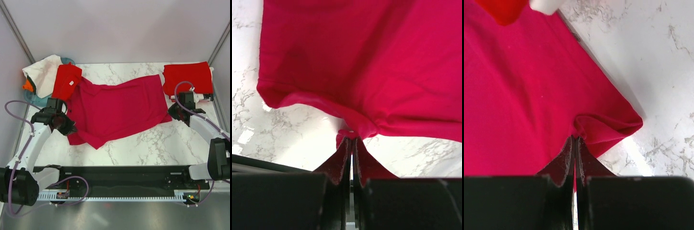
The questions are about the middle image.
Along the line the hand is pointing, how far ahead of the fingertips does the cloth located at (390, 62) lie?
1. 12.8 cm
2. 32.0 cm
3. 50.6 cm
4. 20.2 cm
1.
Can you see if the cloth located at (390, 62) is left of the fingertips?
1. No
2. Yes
1.
